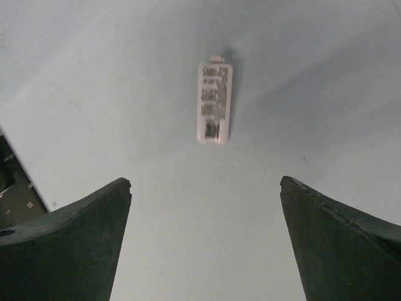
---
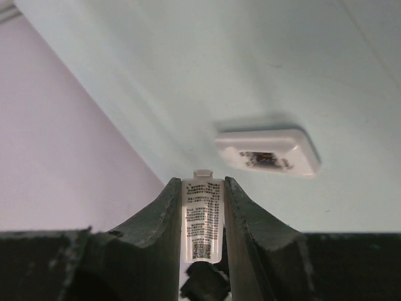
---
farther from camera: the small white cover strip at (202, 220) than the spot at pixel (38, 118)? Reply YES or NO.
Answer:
NO
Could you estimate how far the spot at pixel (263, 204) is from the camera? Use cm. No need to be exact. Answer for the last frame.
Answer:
The depth of the spot at pixel (263, 204) is 38 cm.
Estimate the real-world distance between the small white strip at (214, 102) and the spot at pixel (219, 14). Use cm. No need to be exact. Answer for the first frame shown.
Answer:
As the crow flies, the small white strip at (214, 102) to the spot at pixel (219, 14) is 6 cm.
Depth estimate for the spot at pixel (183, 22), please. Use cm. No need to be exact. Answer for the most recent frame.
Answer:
Looking through the camera, the spot at pixel (183, 22) is about 25 cm away.
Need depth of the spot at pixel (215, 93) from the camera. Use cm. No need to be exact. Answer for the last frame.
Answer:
Seen from the camera, the spot at pixel (215, 93) lies at a depth of 29 cm.
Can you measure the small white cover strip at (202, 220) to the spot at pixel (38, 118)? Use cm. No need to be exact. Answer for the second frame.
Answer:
The direct distance between the small white cover strip at (202, 220) and the spot at pixel (38, 118) works out to 75 cm.
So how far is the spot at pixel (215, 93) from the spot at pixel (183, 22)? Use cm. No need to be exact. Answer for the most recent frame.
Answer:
Taking depth into account, the spot at pixel (215, 93) and the spot at pixel (183, 22) are 8 cm apart.
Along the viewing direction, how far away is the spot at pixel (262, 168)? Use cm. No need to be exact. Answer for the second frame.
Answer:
In camera coordinates, the spot at pixel (262, 168) has a depth of 28 cm.
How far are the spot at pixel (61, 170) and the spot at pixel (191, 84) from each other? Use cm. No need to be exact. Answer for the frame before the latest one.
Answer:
The distance from the spot at pixel (61, 170) to the spot at pixel (191, 84) is 14 cm.
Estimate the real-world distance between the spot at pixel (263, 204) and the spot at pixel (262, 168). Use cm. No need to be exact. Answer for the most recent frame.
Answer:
The segment joining the spot at pixel (263, 204) and the spot at pixel (262, 168) has a length of 12 cm.
